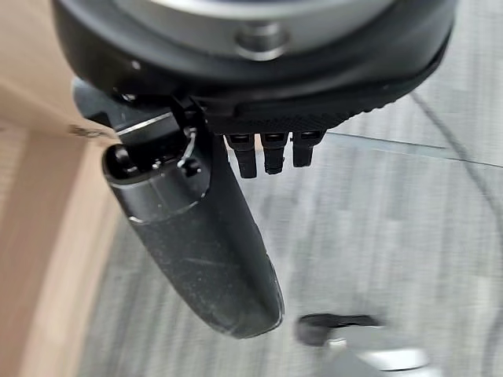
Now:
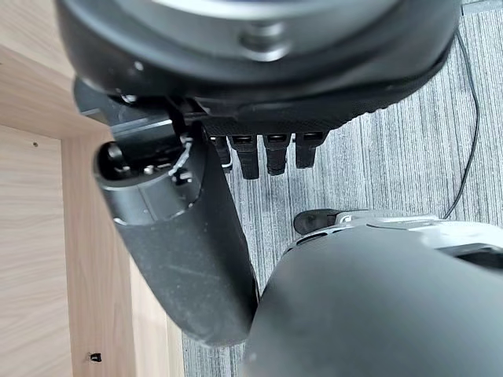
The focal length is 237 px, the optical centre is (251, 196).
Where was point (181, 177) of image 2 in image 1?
moved
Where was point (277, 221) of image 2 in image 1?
hidden
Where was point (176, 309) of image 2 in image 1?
on the gripper
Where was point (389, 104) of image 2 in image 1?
on the gripper
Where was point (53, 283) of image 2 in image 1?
out of view
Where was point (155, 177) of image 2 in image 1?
moved
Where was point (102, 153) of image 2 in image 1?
on the gripper
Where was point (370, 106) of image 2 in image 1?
on the gripper
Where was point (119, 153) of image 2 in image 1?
on the gripper
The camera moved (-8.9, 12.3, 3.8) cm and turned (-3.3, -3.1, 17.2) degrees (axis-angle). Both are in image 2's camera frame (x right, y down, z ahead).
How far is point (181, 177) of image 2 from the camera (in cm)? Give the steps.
In image 1: it moved, so can't triangulate
Depth by eye ~ 5.7 cm
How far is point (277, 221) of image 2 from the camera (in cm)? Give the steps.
In image 1: hidden, so can't triangulate
Depth by eye ~ 60.2 cm
